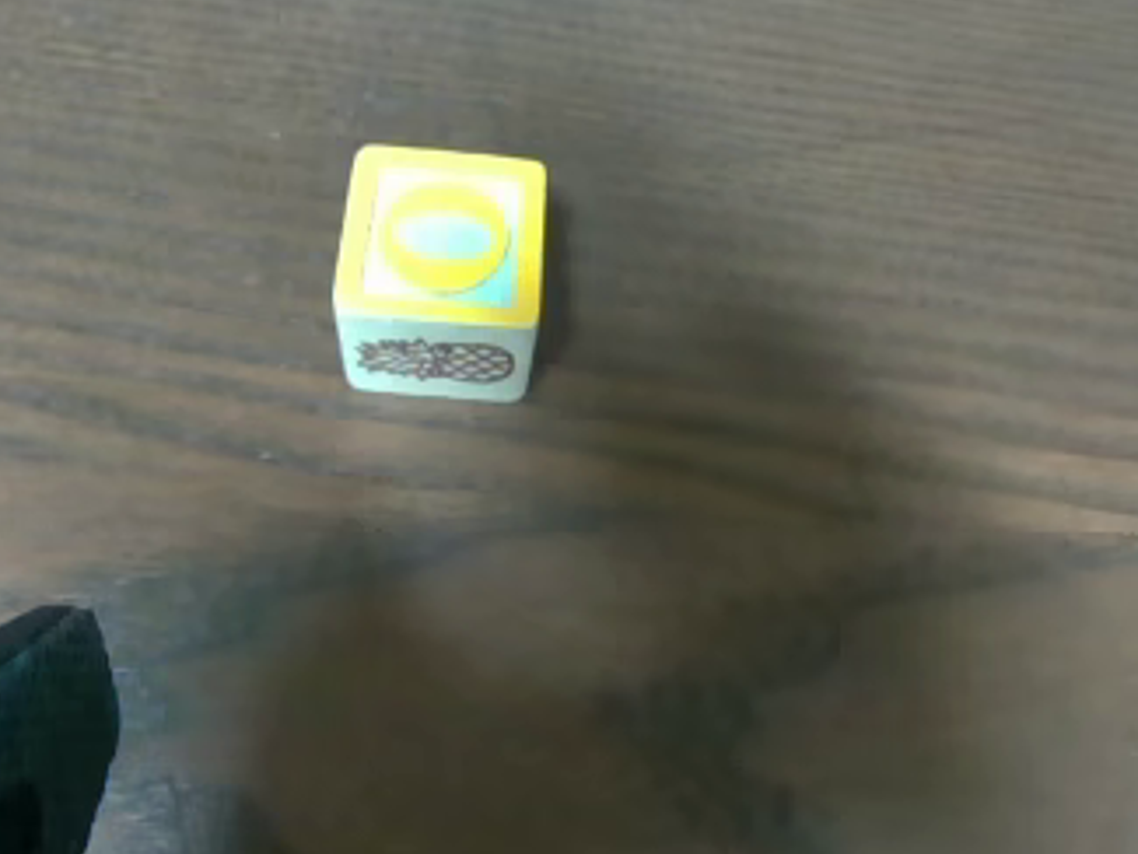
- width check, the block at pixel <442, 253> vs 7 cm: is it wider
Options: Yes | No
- No
